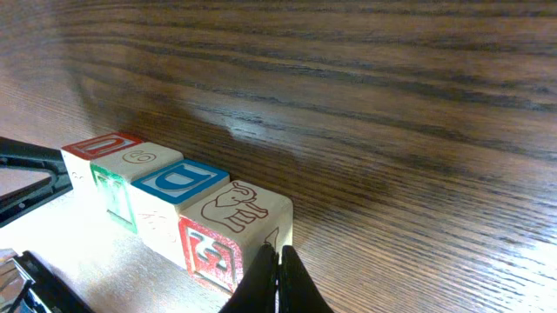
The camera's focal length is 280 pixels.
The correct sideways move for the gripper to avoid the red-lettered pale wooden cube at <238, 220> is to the right.
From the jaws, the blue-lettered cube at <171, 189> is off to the left as seen in the photo.
